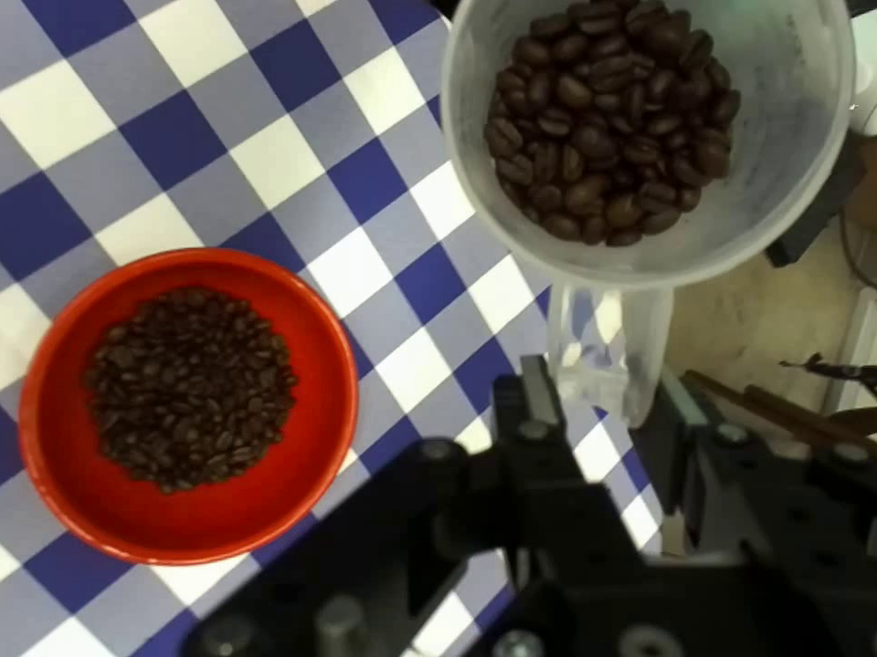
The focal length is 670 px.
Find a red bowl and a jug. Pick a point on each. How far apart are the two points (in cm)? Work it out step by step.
Red bowl: at (204, 526), depth ~ 36.5 cm
Jug: at (784, 48), depth ~ 14.9 cm
Gap across the image ~ 27.2 cm
Depth gap = 36.5 - 14.9 = 21.6 cm
Distance = sqrt(gap across the image**2 + depth gap**2) = sqrt(27.2**2 + 21.6**2) = 34.7 cm
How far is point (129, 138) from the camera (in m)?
0.366
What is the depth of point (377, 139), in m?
0.432
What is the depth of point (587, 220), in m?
0.184
